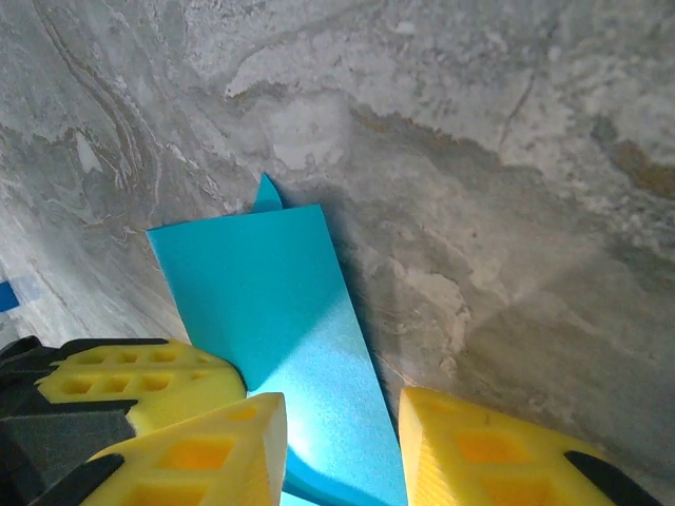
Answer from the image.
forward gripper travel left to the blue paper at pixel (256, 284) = 3.6 cm
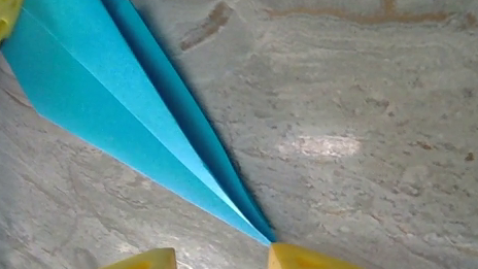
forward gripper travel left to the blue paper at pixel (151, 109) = 6.3 cm
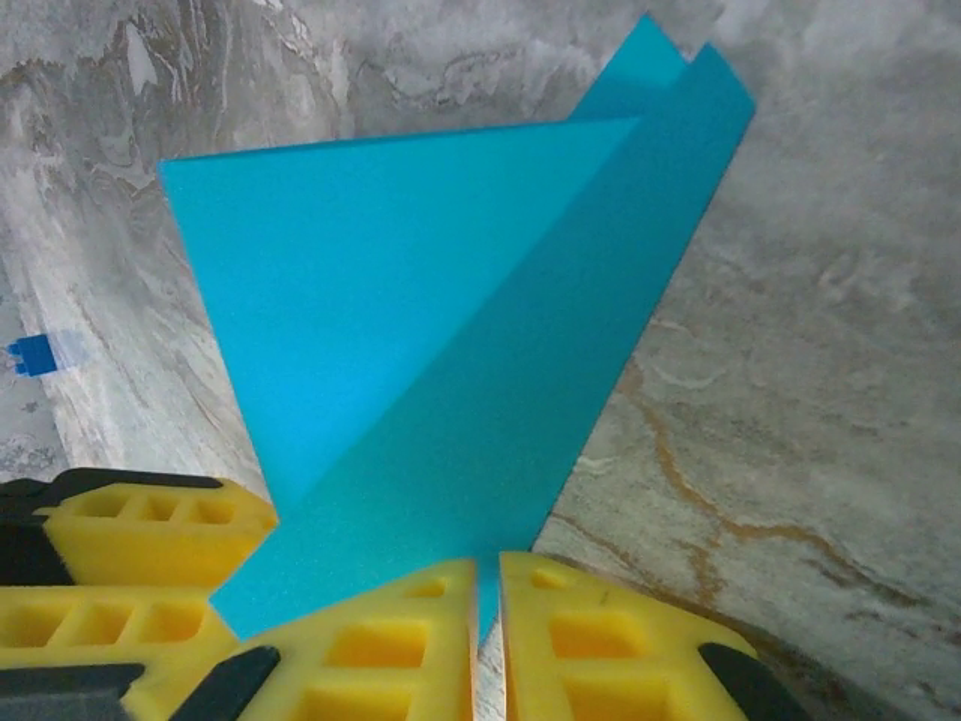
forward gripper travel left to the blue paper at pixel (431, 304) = 1.0 cm
